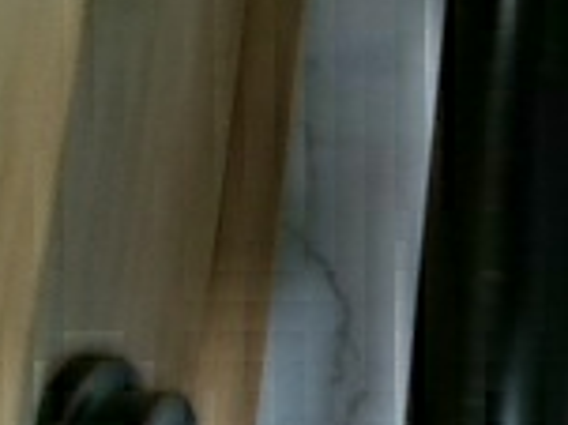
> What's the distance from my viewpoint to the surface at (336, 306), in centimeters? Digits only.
23.1
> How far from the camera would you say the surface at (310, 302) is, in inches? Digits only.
9.1
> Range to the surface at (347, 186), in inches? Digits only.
9.2
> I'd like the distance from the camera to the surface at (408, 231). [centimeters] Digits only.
23.2
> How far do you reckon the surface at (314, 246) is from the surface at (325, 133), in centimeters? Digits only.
2.3
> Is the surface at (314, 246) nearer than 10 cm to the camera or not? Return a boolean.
False
